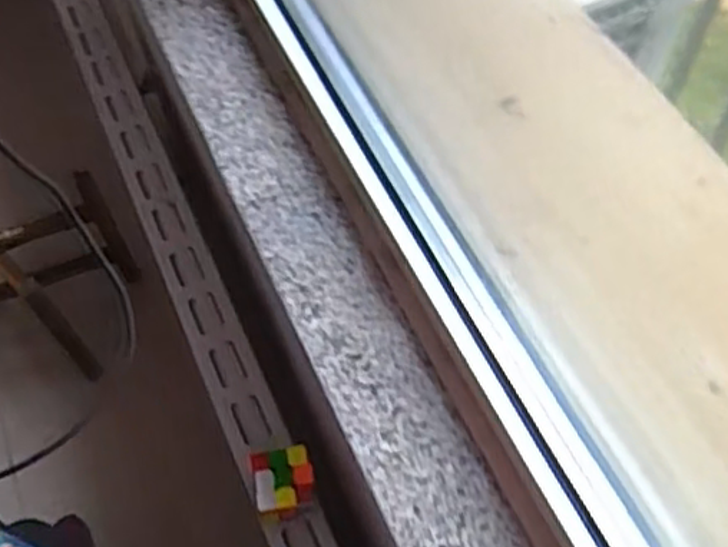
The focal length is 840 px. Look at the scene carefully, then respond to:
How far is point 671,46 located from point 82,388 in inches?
44.56

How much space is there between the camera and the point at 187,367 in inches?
56.61

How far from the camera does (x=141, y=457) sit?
4.707 ft

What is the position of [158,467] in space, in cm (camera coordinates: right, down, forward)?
(-34.3, 31.7, 143.3)

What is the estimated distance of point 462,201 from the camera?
0.775 m

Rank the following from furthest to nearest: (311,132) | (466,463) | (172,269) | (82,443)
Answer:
(82,443)
(172,269)
(311,132)
(466,463)

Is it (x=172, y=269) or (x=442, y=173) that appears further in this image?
(x=172, y=269)

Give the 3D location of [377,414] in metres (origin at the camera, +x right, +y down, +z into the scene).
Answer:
(0.010, 0.108, 0.680)

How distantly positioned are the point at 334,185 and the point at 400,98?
0.122 metres

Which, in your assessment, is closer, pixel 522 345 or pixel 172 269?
pixel 522 345

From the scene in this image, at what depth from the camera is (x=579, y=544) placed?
623mm

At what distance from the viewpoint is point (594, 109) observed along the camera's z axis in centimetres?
83.7

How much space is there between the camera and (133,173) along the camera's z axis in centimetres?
105.0

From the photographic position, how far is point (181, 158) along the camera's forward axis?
121.0cm

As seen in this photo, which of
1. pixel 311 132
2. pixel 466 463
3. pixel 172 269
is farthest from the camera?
pixel 172 269

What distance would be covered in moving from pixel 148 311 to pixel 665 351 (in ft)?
3.100

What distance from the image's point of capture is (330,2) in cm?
79.9

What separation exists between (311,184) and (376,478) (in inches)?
10.78

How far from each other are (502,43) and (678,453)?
1.356 ft

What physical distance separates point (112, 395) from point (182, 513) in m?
0.225

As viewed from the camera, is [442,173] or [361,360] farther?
[442,173]

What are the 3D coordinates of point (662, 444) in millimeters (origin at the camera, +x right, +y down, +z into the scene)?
(228, 128, 674)

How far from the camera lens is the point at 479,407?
678 mm
